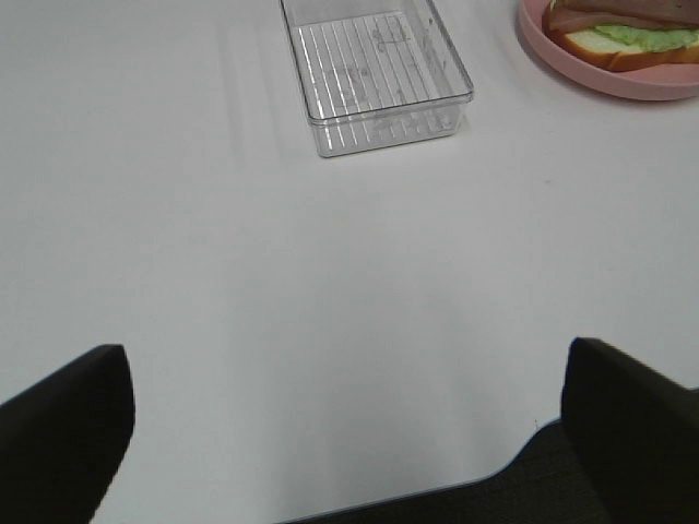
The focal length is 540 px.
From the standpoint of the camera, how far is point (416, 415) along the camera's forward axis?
1.113ft

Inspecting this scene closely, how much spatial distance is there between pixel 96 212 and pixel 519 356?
1.091 feet

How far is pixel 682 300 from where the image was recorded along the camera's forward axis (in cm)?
37.9

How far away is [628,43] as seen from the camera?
1.573 ft

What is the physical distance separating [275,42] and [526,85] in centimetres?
24.2

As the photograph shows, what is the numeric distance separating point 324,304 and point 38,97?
0.335 meters

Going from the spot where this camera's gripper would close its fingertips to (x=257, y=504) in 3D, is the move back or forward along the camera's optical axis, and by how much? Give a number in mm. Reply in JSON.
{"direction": "forward", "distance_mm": 193}

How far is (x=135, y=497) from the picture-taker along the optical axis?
31.7cm

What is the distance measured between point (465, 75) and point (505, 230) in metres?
0.128

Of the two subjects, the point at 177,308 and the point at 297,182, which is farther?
the point at 297,182

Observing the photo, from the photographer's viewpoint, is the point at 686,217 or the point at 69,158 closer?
the point at 686,217

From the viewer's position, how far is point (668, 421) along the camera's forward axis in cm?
8.7

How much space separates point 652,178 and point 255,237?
1.048ft

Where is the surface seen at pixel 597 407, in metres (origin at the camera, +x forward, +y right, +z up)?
(0.108, 0.050, -0.034)

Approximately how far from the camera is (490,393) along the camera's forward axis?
1.136 ft

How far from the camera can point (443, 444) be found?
33.0cm

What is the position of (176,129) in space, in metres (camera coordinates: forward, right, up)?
(0.471, -0.149, 0.095)

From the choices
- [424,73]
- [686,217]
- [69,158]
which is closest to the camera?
[686,217]

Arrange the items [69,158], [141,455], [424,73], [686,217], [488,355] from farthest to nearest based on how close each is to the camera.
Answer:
[424,73] > [69,158] > [686,217] > [488,355] > [141,455]

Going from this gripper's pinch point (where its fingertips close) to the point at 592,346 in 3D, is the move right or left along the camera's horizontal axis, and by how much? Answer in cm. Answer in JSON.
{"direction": "right", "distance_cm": 5.0}

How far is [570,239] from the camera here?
16.00 inches

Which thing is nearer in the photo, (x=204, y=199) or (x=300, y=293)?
(x=300, y=293)

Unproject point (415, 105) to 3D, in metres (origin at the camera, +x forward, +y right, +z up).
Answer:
(0.419, 0.053, 0.103)

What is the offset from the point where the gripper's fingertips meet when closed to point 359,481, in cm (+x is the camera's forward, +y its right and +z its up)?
(19.9, 0.7, -11.2)

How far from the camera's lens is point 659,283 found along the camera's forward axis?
38.6 cm

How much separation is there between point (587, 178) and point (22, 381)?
0.436 m

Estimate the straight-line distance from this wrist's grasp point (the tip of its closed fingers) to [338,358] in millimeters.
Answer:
244
